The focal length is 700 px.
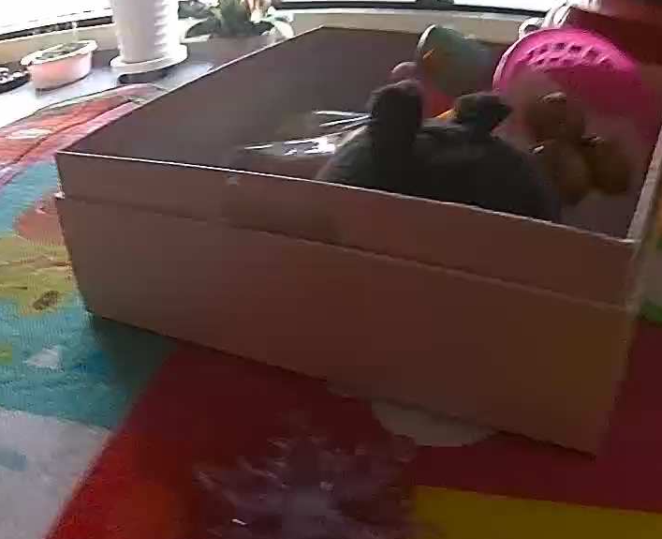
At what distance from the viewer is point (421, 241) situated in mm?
178

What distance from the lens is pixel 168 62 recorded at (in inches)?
104.34

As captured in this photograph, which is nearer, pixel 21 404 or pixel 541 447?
pixel 541 447

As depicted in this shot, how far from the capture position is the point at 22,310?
10.79 inches

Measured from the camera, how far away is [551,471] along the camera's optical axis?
0.180 metres

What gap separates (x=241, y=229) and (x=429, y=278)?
5.7 centimetres

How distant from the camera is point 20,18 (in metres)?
3.129

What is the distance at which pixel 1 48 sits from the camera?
3087mm

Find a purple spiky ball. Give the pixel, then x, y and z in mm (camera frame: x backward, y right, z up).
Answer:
[311,511], at (-176, -6, -63)

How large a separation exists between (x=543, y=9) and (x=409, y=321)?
2.668 metres

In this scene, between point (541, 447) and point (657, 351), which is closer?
point (541, 447)

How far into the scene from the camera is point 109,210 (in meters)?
0.224

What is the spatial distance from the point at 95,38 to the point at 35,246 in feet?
9.748

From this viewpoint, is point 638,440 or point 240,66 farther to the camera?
point 240,66

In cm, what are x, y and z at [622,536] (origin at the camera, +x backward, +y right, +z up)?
(-15.8, 7.4, -6.7)

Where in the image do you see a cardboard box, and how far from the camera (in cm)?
[358, 305], 19.6 cm

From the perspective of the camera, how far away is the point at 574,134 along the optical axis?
0.277 m

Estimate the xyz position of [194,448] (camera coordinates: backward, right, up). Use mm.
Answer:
(-199, -41, -51)
